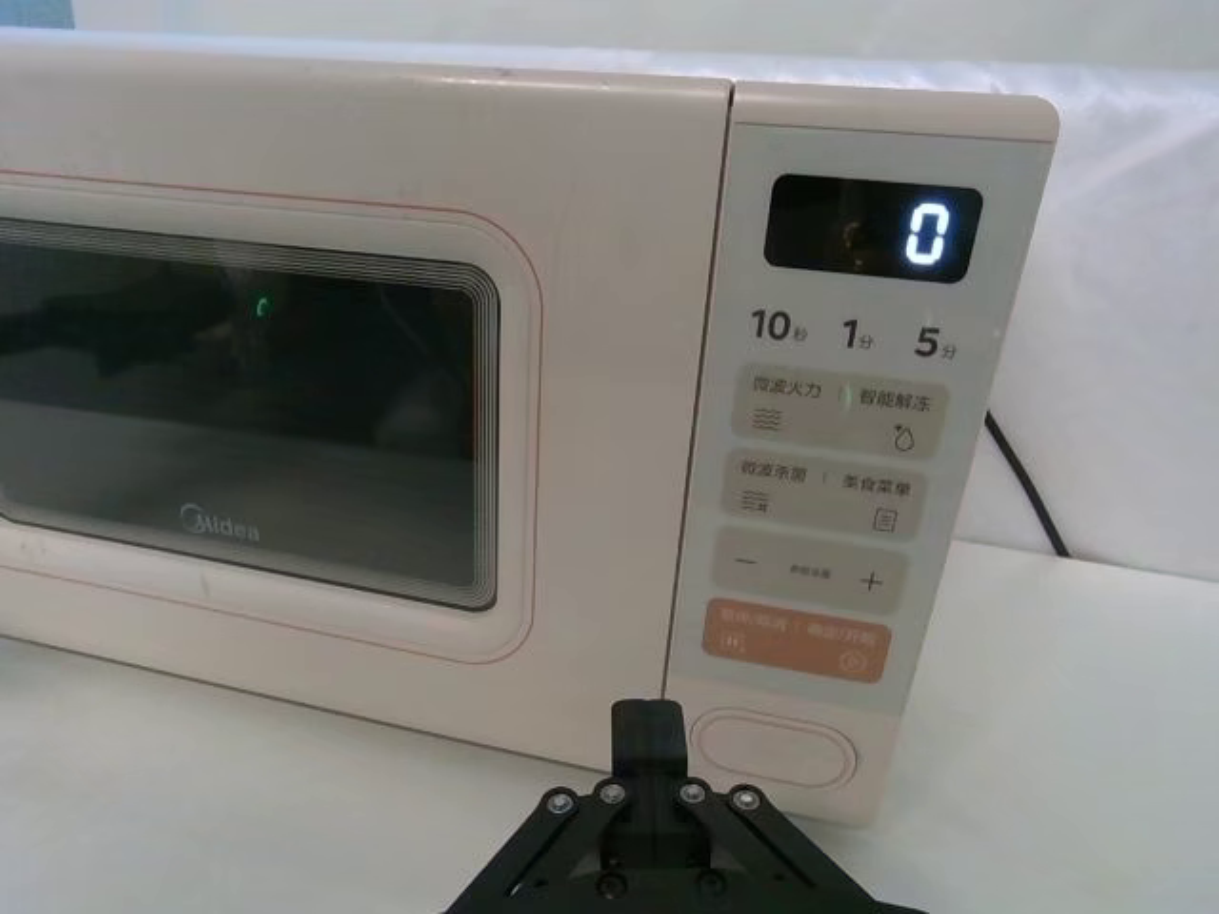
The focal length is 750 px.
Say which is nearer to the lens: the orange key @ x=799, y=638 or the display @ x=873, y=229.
The display.

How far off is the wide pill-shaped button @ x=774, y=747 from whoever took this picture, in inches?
10.4 inches.

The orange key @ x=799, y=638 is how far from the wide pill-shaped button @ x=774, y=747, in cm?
4.7 centimetres.

